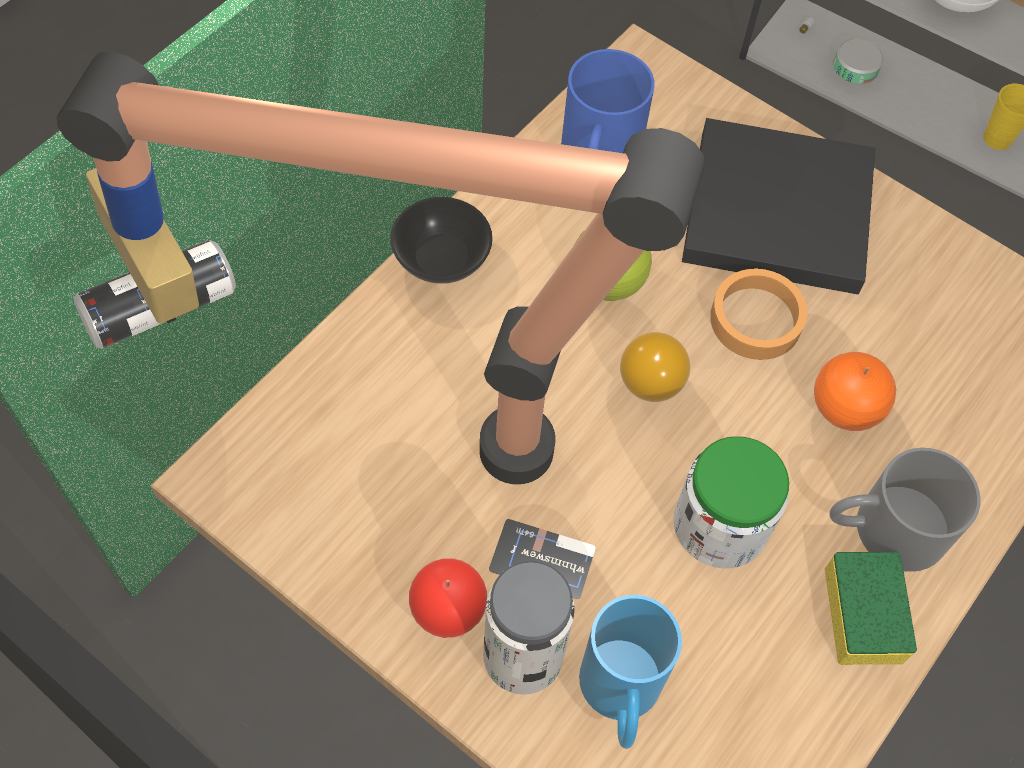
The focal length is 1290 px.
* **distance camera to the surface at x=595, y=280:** 2.9 ft.
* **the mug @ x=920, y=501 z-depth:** 3.9 ft.
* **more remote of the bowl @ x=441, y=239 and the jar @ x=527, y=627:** The bowl.
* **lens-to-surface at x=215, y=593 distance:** 6.1 ft.
